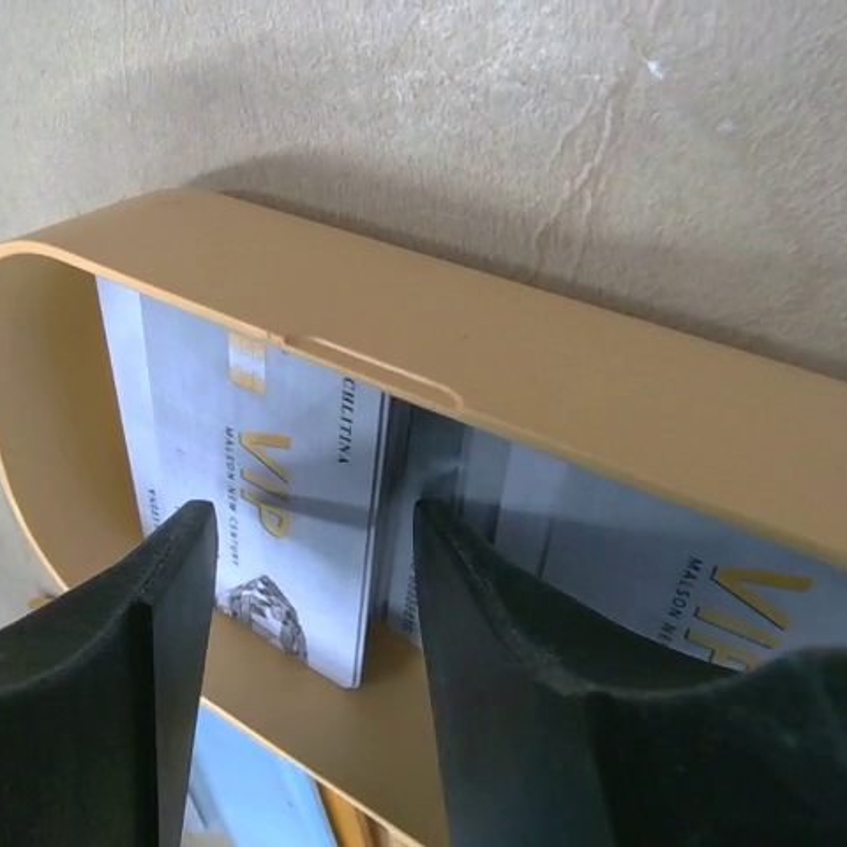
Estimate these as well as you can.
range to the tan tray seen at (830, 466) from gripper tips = 9 centimetres
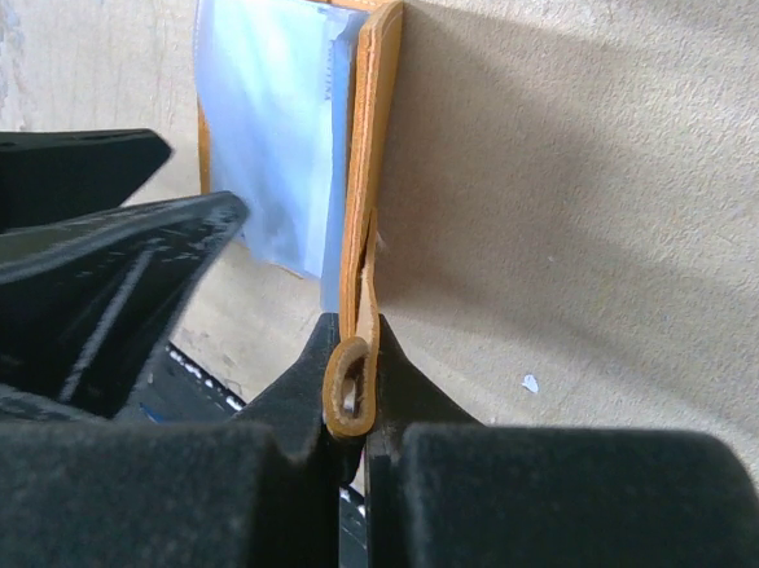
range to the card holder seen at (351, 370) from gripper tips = 5 centimetres
